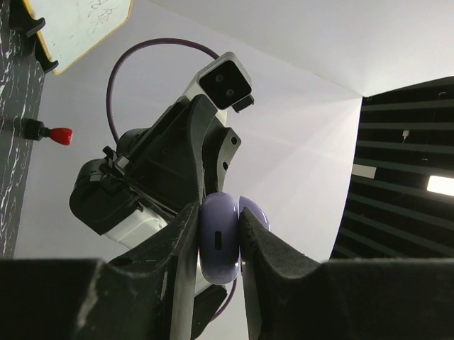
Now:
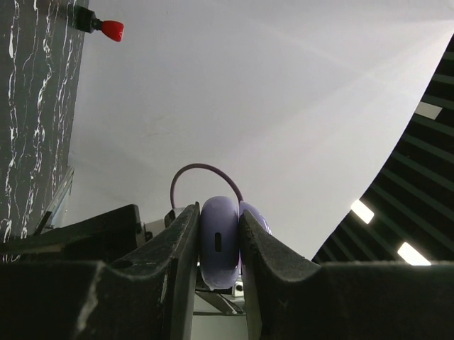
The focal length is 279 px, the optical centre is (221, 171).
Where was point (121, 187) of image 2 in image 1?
hidden
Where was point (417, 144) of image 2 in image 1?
[365, 202]
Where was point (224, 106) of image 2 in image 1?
hidden
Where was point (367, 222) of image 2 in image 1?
hidden
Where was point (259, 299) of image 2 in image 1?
on the gripper
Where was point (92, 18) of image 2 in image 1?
[40, 127]
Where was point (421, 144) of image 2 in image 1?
[367, 201]
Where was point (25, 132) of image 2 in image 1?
out of view
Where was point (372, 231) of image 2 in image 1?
hidden
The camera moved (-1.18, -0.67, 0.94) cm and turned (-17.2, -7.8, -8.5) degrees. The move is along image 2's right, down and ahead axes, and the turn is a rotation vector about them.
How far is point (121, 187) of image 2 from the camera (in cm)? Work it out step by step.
Match in image 1: hidden, so can't triangulate
Depth by eye: about 80.4 cm
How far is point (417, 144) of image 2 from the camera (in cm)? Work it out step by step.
Match in image 1: (365, 202)
Lens distortion: small
With the camera's turn undone = (365, 202) rotated by (17.2, 7.8, 8.5) degrees = (417, 143)
Parallax in y = 143 - 144 = -1 px, too small to triangulate
Depth by eye: about 199.2 cm
